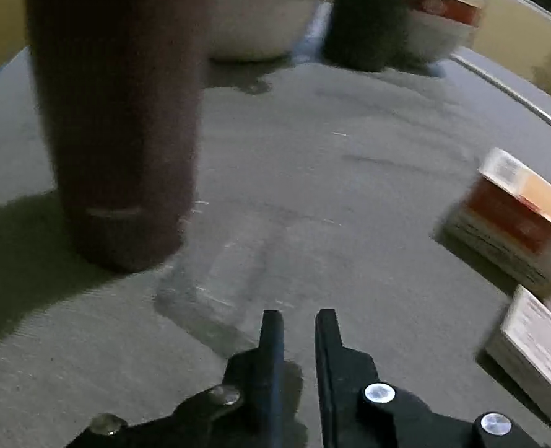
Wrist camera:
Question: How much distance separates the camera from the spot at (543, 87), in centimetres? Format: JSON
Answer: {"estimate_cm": 121.9}

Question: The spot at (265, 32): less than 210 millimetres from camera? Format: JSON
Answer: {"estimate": false}

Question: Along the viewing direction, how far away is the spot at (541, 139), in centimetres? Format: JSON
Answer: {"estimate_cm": 36.0}

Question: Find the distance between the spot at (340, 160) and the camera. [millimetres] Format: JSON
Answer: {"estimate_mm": 242}

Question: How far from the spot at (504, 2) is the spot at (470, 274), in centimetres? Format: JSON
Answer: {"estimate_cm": 141.9}

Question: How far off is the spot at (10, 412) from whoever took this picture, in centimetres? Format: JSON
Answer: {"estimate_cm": 10.4}

